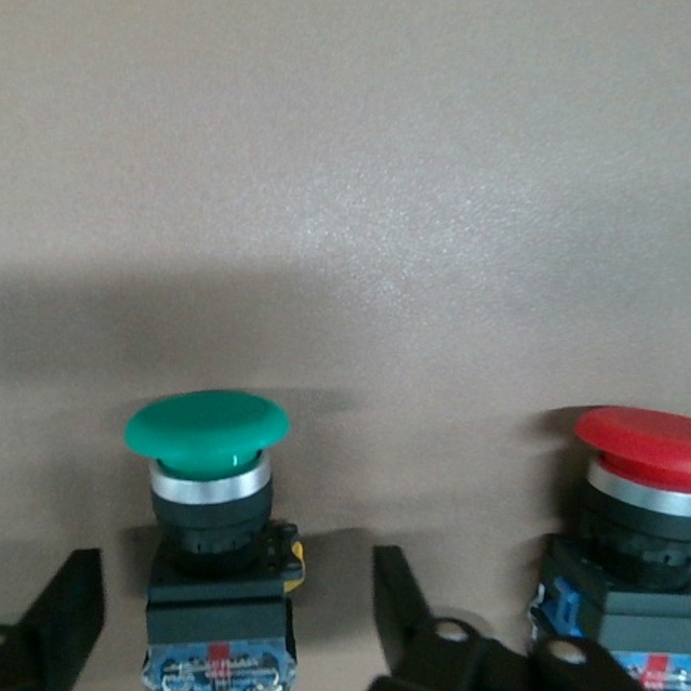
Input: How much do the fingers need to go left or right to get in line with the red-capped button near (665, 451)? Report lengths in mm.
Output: It's 99 mm right.
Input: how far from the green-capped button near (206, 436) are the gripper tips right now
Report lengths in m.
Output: Distance is 0.056 m.
